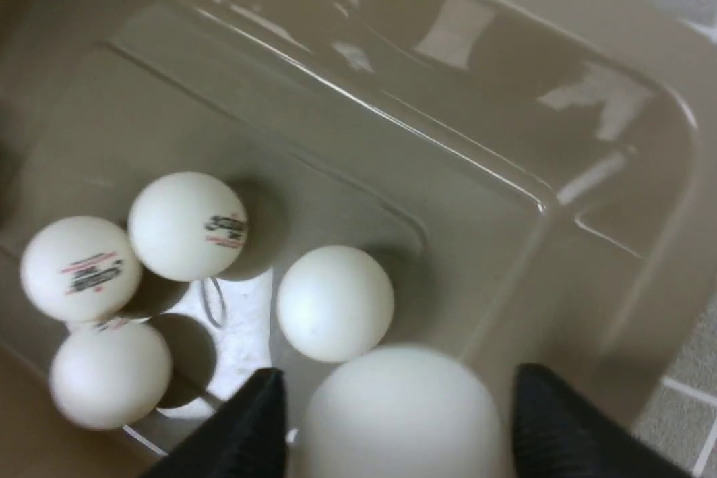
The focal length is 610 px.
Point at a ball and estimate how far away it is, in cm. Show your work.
Location: (188, 214)
Endpoints: (132, 242), (244, 210)
Span in pixels = sqrt((244 - 132)^2 + (242 - 210)^2) = 116 px
True span ≈ 4.0 cm
Depth = focal length * true span / span in pixels = 610 * 4.0 / 116 = 21.0 cm
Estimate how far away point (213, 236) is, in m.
0.215
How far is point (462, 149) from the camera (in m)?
0.232
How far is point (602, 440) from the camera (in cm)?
8.6
